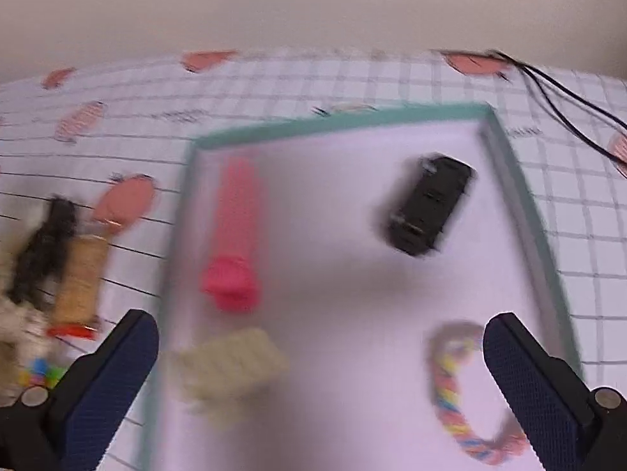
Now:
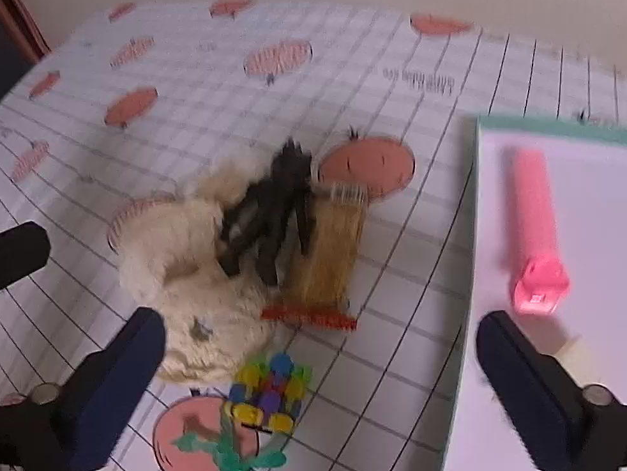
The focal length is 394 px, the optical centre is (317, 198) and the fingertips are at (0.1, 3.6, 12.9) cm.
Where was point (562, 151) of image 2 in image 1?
[288, 151]
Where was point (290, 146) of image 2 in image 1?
[56, 198]
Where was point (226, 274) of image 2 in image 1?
[14, 308]
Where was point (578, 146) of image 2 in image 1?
[300, 142]
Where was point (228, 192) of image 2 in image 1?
[19, 244]
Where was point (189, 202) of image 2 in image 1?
[2, 257]
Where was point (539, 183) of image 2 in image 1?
[241, 189]
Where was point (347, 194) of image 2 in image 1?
[87, 229]
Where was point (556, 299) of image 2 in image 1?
[245, 295]
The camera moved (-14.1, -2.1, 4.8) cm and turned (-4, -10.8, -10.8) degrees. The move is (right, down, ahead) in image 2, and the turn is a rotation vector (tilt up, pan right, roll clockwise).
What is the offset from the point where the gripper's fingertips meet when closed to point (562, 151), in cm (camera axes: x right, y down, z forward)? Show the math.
In image 1: (288, 151)
Lens distortion: too large to triangulate
Depth by eye: about 25.0 cm
Right of the camera: about 18.3 cm
Down from the camera: about -3.5 cm
From the fingertips = (right, down, depth) - fingertips = (18.3, -3.5, 25.0) - (0.1, 3.6, 12.9) = (18.2, -7.1, 12.1) cm
Between the fingers? no
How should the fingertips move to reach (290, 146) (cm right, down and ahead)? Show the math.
In image 1: (56, 198)
Lens distortion: too large to triangulate
Depth by eye: about 26.5 cm
Right of the camera = (x - centre x) * depth / focal length = (290 - 317) * 26.5 / 394 = -1.8 cm
Down from the camera = (y - centre y) * depth / focal length = (146 - 198) * 26.5 / 394 = -3.5 cm
From the fingertips = (right, down, depth) - fingertips = (-1.8, -3.5, 26.5) - (0.1, 3.6, 12.9) = (-1.9, -7.1, 13.6) cm
Between the fingers? no
